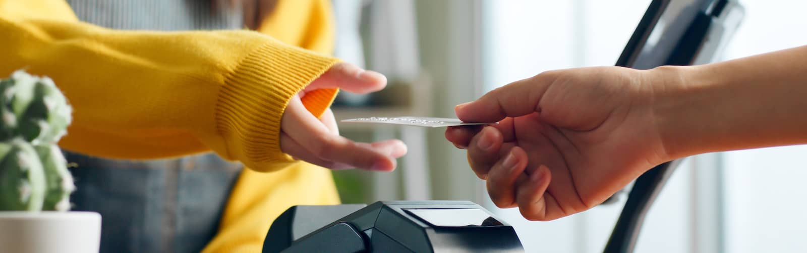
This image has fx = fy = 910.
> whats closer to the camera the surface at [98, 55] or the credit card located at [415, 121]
The credit card located at [415, 121].
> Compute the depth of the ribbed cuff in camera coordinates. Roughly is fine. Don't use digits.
Five hundred thirteen millimetres.
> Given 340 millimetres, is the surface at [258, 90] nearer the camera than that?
No.
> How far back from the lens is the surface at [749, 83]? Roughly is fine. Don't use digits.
Four hundred seventy-eight millimetres.
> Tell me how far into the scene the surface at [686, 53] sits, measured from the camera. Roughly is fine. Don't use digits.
Five hundred twenty-two millimetres.
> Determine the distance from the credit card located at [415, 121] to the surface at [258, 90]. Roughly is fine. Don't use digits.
Ninety-eight millimetres.
